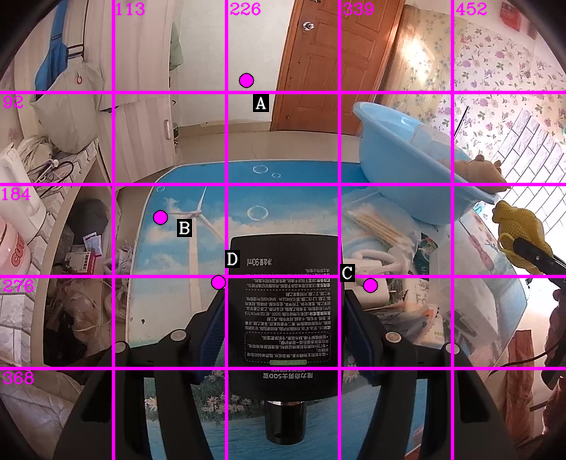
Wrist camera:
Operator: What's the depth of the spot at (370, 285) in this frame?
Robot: 0.148m
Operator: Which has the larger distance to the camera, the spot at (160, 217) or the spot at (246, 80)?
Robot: The spot at (246, 80)
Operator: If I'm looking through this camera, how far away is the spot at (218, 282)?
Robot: 0.162m
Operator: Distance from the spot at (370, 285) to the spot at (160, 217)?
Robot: 0.201m
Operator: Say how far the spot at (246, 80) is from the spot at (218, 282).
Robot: 1.502m
